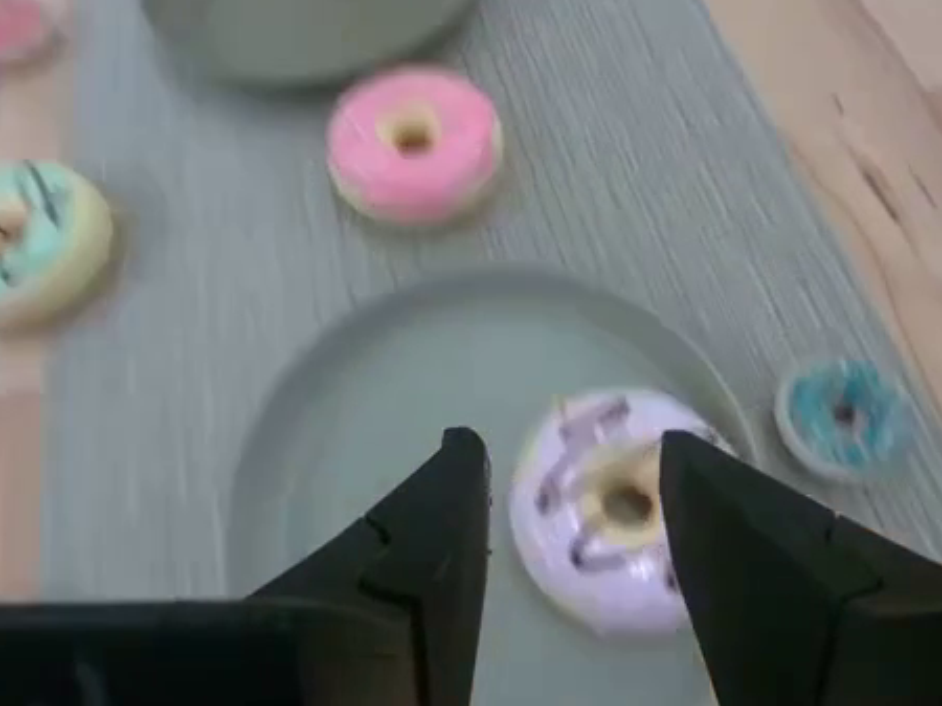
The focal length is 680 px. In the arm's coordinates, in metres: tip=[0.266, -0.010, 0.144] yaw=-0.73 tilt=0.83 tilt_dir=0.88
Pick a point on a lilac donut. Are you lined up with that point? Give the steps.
Lilac donut: at (585, 510)
Where the gripper would land if it went straight down: (560, 571)
Gap right in the picture ≈ 0.010 m
Gap up in the picture ≈ 0.019 m
Picture right, in the arm's axes = (cos(yaw), sin(yaw)) = (cos(-0.73), sin(-0.73)) = (0.745, -0.667)
Picture up, in the arm's axes = (-sin(yaw), cos(yaw)) = (0.667, 0.745)
Move = gap right · picture right + gap up · picture up = 0.010 · (0.745, -0.667) + 0.019 · (0.667, 0.745) = (0.020, 0.007) m
Target = tip + move = (0.266, -0.010) + (0.020, 0.007) = (0.286, -0.003) m
Length of the move = √(0.020² + 0.007²) = 0.021 m
Lined up (within 0.02 m)? 0.021 ≥ 0.02, so no
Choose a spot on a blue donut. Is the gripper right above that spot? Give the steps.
Blue donut: at (840, 407)
Where the gripper would land if it went straight down: (560, 571)
Gap right in the picture ≈ 0.109 m
Gap up in the picture ≈ 0.060 m
Picture right, in the arm's axes = (cos(yaw), sin(yaw)) = (cos(-0.73), sin(-0.73)) = (0.745, -0.667)
Picture up, in the arm's axes = (-sin(yaw), cos(yaw)) = (0.667, 0.745)
Move = gap right · picture right + gap up · picture up = 0.109 · (0.745, -0.667) + 0.060 · (0.667, 0.745) = (0.121, -0.028) m
Target = tip + move = (0.266, -0.010) + (0.121, -0.028) = (0.387, -0.038) m
Length of the move = √(0.121² + (-0.028)²) = 0.124 m
Lined up (within 0.02 m)? 0.124 ≥ 0.02, so no
